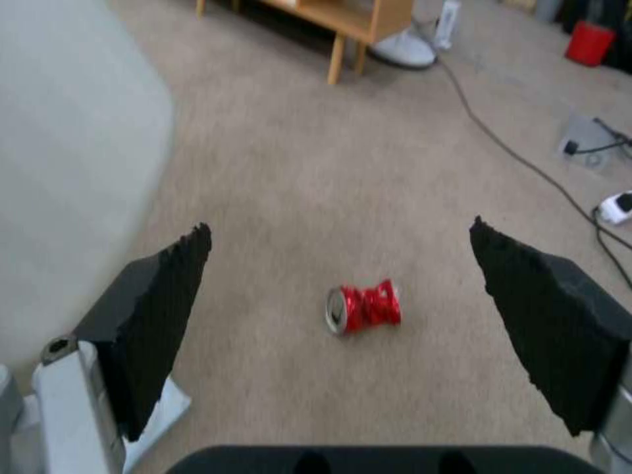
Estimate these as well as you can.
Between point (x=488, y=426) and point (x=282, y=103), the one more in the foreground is point (x=488, y=426).
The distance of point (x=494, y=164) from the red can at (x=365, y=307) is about 69.3cm.
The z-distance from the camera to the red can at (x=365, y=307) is 50.1cm.
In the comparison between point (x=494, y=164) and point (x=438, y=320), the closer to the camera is point (x=438, y=320).
